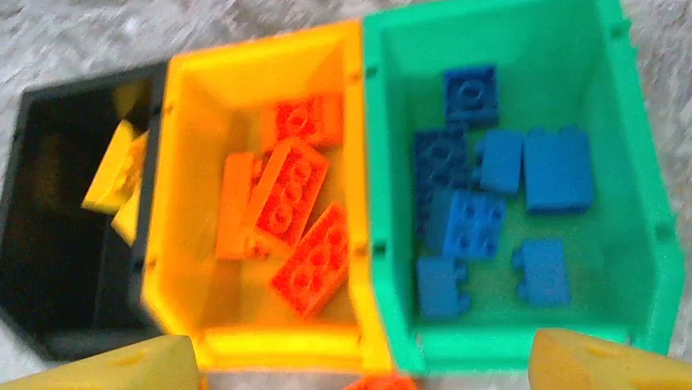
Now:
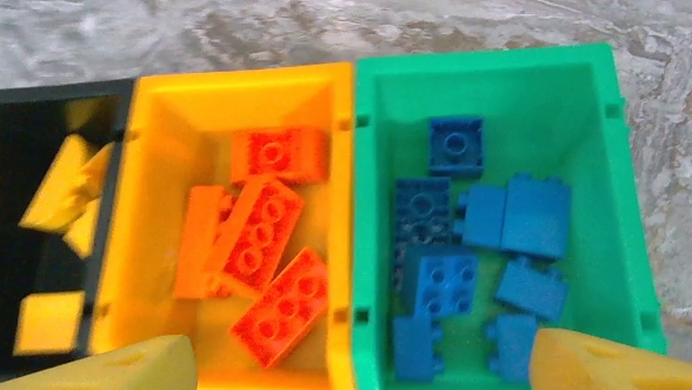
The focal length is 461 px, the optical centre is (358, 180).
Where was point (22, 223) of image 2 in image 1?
[85, 203]
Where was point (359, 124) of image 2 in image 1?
[368, 74]
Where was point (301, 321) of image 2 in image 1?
[333, 272]
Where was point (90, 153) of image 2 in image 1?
[136, 135]
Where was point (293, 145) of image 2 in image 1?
[316, 111]
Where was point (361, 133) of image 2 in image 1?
[371, 83]
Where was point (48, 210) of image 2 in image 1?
[105, 188]
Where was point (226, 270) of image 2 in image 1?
[259, 226]
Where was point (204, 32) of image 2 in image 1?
[232, 19]
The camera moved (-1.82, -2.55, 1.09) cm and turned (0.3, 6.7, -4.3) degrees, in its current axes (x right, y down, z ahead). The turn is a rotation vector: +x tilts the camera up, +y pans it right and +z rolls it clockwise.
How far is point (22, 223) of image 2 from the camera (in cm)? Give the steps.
Match in image 1: (85, 203)
Lens distortion: small
With the camera's turn undone = (85, 203) rotated by (-0.3, -6.7, 4.3) degrees = (5, 183)
Parallax in y = 183 - 223 = -40 px
Pixels from centre = 183 - 180 = 3 px
Depth = (focal length * move down - pixels from centre * move ahead) / parallax = (461 * (-2.55) - 3 * 1.09) / (-40) = (-1175.55 - 3.27) / (-40) = -1178.82 / (-40) = 29.5 cm
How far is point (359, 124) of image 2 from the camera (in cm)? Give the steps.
Match in image 1: (368, 74)
Lens distortion: small
With the camera's turn undone = (368, 74) rotated by (-0.3, -6.7, 4.3) degrees = (322, 75)
Parallax in y = 75 - 124 = -49 px
Pixels from centre = 75 - 180 = -105 px
Depth = (focal length * move down - pixels from centre * move ahead) / parallax = (461 * (-2.55) - (-105) * 1.09) / (-49) = (-1175.55 - (-114.45)) / (-49) = -1061.1 / (-49) = 21.7 cm
